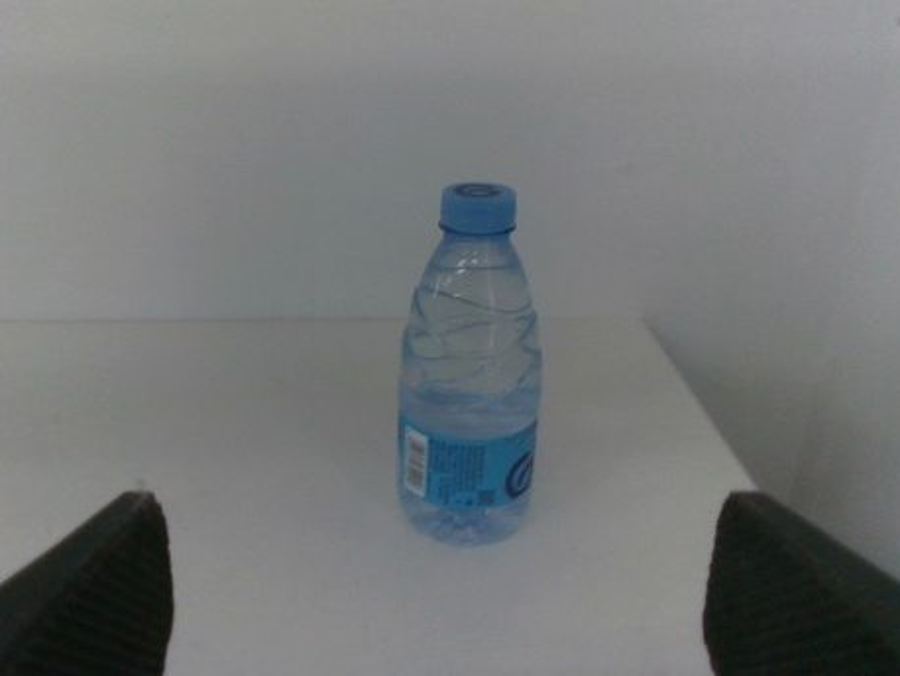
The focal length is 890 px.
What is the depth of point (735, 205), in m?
0.627
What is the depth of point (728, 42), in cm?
57.7
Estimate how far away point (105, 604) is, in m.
0.095
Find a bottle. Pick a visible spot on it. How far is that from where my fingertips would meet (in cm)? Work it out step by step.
Where the fingertips would meet: pixel (442, 558), depth: about 11.9 cm
Bottle: pixel (468, 388), depth: about 39.4 cm
Ahead = object depth - fingertip depth = 39.4 - 11.9 = 27.5 cm
Right of the fingertips: about 2.7 cm
Down from the fingertips: about -0.2 cm
Straight-line distance = sqrt(ahead^2 + right^2 + down^2) = sqrt(27.5^2 + 2.7^2 + (-0.2)^2) = 27.6 cm
